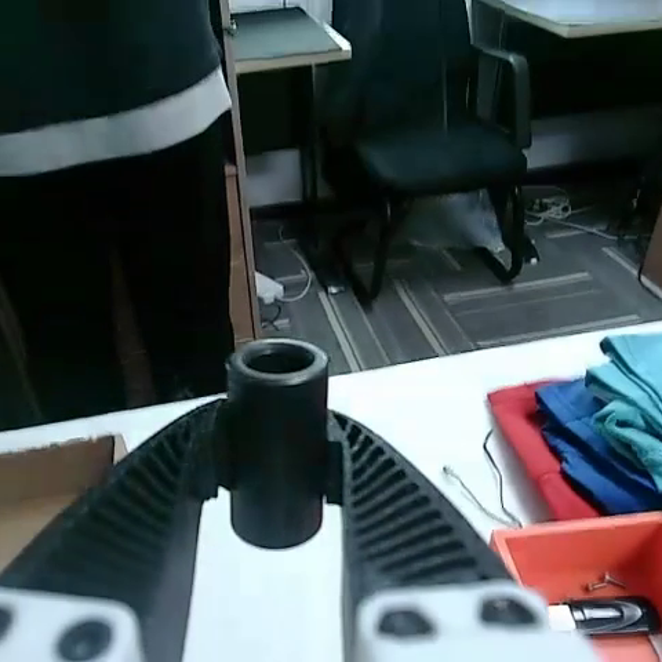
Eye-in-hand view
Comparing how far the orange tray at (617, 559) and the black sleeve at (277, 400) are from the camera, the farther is the orange tray.
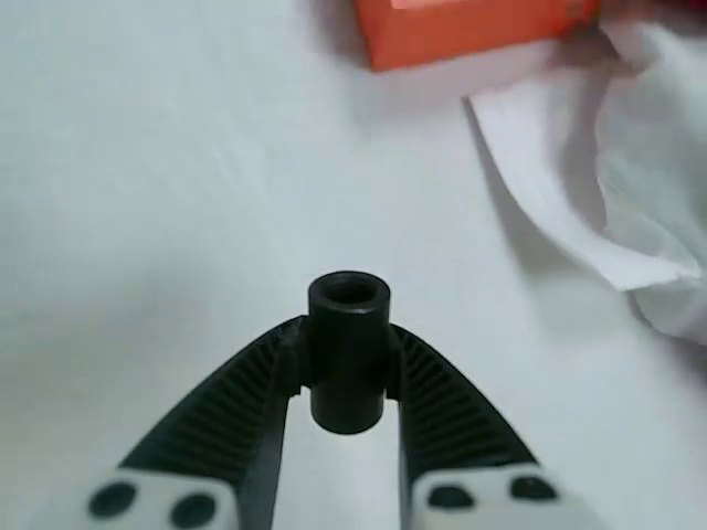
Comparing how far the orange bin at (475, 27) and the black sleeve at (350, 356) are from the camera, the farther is the orange bin.
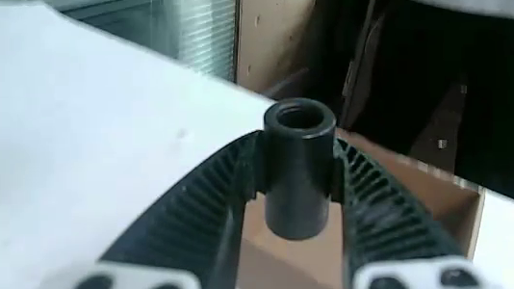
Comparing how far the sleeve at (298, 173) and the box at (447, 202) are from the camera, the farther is the box.
